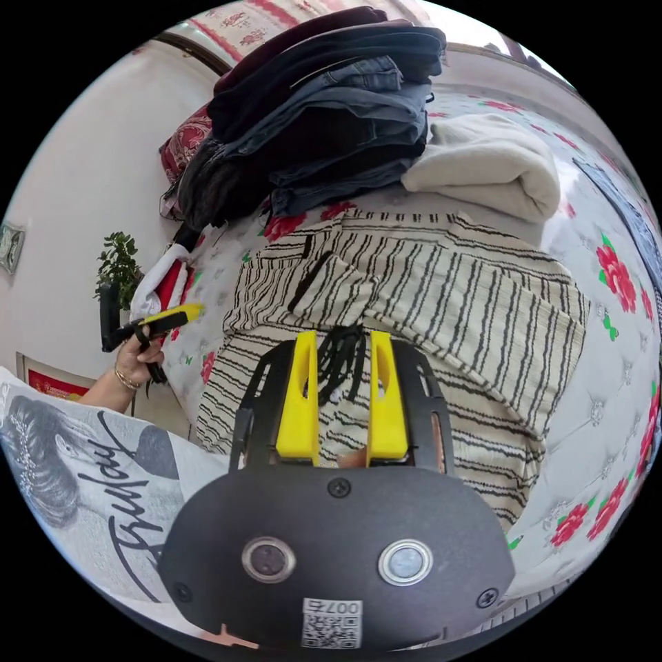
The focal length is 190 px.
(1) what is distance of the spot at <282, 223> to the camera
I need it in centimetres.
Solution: 49.3 centimetres.
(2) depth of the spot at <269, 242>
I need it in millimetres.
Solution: About 491 millimetres.
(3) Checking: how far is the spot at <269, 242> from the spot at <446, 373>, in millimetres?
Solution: ~523 millimetres
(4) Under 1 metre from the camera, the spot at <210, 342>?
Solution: yes
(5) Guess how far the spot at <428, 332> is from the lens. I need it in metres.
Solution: Looks like 0.219 metres.
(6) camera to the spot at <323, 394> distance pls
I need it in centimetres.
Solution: The depth is 27.4 centimetres.
